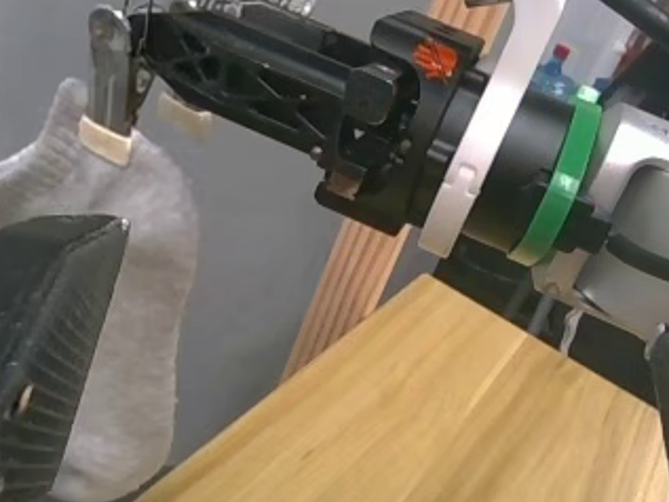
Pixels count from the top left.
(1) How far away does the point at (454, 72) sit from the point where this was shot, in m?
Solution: 0.210
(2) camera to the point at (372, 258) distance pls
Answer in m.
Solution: 0.555
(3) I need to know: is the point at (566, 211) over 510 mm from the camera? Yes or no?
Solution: No
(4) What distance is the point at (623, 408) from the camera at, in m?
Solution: 0.600
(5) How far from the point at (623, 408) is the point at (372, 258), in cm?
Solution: 22.0
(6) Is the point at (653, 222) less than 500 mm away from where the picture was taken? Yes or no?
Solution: Yes
